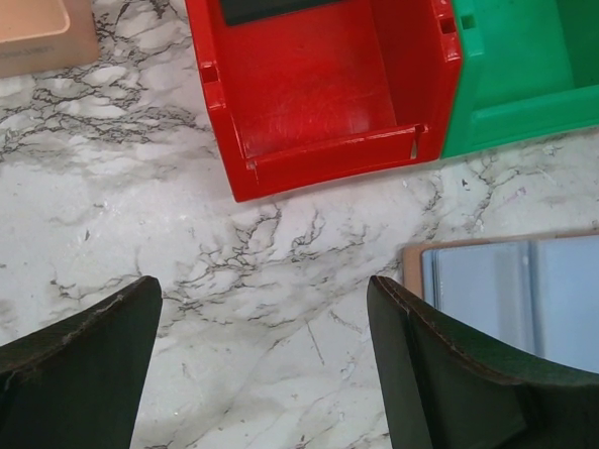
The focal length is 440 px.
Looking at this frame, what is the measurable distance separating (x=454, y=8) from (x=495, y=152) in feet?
0.372

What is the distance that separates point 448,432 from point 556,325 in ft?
0.792

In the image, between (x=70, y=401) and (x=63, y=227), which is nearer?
(x=70, y=401)

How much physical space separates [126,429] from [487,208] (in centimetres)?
25.0

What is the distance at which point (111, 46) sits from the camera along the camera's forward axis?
26.9 cm

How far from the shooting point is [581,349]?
0.278 metres

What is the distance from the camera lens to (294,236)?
276mm

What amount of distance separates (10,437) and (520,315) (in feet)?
0.928

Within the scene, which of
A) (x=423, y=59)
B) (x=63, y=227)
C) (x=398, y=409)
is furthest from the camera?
(x=63, y=227)

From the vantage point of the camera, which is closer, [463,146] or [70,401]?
[70,401]

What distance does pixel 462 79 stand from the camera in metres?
0.212

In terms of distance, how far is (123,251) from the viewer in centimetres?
26.8

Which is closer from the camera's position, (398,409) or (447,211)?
(398,409)

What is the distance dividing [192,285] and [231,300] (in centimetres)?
2.6

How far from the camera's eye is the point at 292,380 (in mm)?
275

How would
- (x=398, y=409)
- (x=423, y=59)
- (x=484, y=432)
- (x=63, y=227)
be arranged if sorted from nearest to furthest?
(x=484, y=432), (x=398, y=409), (x=423, y=59), (x=63, y=227)

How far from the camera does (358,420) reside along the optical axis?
278mm

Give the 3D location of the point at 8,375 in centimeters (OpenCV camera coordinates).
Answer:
(-4.5, 2.4, 6.6)

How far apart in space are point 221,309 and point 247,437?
83mm

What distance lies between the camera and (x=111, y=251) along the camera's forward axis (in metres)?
0.267

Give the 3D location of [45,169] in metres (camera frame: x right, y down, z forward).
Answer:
(-0.157, -0.034, 0.265)

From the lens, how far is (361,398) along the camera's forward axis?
27.9cm

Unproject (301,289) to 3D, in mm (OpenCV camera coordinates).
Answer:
(1, 41, 276)
